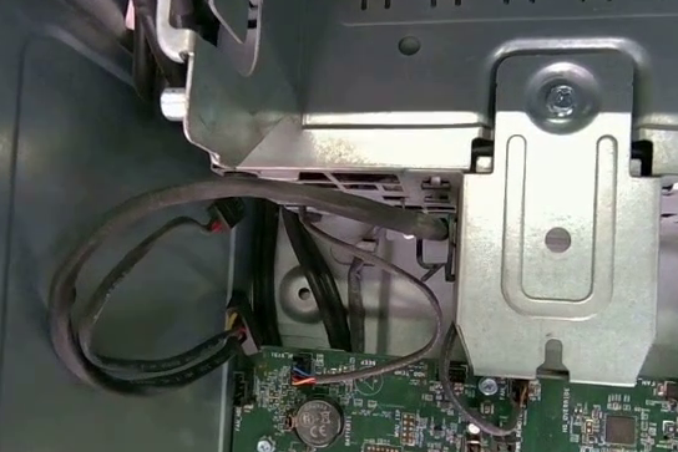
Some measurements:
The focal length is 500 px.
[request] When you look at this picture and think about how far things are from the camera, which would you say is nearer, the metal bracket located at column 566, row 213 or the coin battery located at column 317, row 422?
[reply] The metal bracket is nearer the lens.
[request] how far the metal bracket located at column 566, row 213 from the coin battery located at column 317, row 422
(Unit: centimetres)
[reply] That's roughly 13.8 cm.
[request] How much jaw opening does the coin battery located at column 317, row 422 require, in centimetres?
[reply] My estimate is 2.1 cm.
